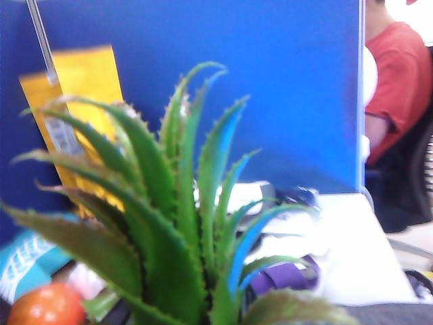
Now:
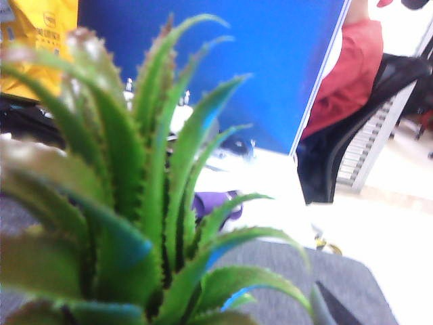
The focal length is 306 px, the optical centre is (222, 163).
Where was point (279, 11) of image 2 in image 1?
[296, 68]
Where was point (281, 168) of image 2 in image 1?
[352, 211]
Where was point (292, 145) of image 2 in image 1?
[356, 180]
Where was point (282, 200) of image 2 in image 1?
[362, 250]
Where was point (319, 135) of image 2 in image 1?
[391, 154]
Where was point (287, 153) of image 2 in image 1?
[355, 190]
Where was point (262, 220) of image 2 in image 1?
[345, 280]
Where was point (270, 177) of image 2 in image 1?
[342, 226]
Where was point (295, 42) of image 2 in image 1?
[322, 88]
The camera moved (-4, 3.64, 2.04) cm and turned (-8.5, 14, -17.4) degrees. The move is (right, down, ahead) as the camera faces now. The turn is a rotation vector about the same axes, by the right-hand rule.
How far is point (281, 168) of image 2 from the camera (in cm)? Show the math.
Match in image 1: (352, 211)
Lens distortion: small
With the camera's turn undone = (352, 211) rotated by (8.5, -14, 17.4) degrees = (258, 187)
Parallax in x = 258 - 281 = -23 px
Pixels from centre = 258 - 222 = 36 px
Depth = (focal length * move right - pixels from centre * move ahead) / parallax = (306 * (-4) - 36 * 2.04) / (-23) = (-1224 - 73.44) / (-23) = -1297.44 / (-23) = 56.4 cm
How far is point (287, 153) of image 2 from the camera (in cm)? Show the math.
Match in image 1: (355, 190)
Lens distortion: small
With the camera's turn undone = (355, 190) rotated by (8.5, -14, 17.4) degrees = (267, 170)
Parallax in x = 267 - 287 = -20 px
Pixels from centre = 267 - 222 = 45 px
Depth = (focal length * move right - pixels from centre * move ahead) / parallax = (306 * (-4) - 45 * 2.04) / (-20) = (-1224 - 91.8) / (-20) = -1315.8 / (-20) = 65.8 cm
